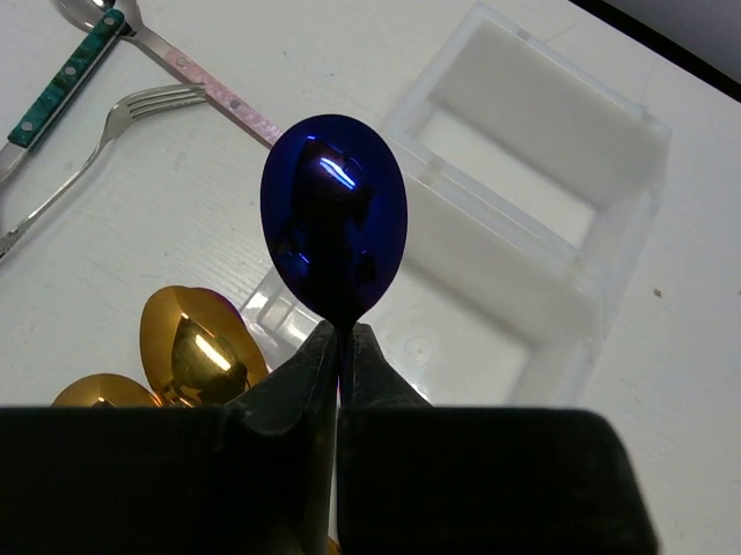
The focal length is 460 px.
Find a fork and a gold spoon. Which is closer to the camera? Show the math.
Fork: at (134, 106), depth ≈ 29.3 cm
Gold spoon: at (202, 357), depth ≈ 17.6 cm
Compare the depths: 17.6 < 29.3
Answer: gold spoon
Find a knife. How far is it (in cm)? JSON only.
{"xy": [27, 135], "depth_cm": 26.8}
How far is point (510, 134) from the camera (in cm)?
32.5
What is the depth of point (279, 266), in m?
0.124
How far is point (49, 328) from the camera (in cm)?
25.1
